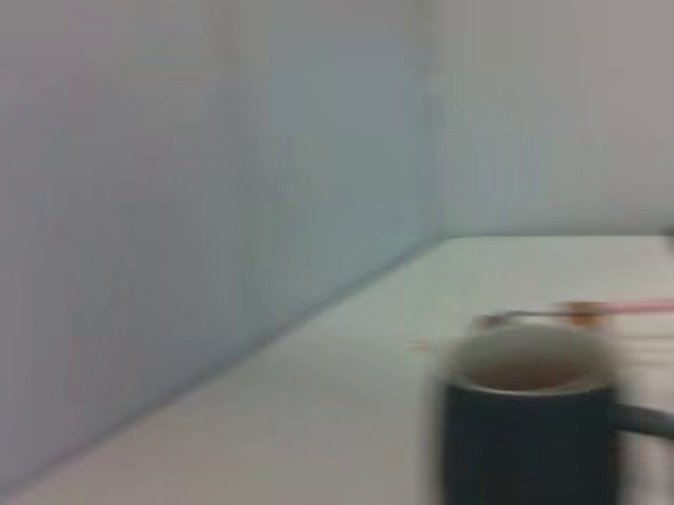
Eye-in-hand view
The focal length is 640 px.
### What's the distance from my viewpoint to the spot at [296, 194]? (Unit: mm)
That's 640 millimetres.

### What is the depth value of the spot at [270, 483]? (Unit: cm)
Looks like 37.9 centimetres.

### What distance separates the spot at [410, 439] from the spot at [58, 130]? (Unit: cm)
Estimated: 30.6 centimetres.

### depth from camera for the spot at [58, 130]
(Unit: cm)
It's 43.1 centimetres away.

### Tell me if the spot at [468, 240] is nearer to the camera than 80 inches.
yes

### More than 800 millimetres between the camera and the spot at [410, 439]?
no

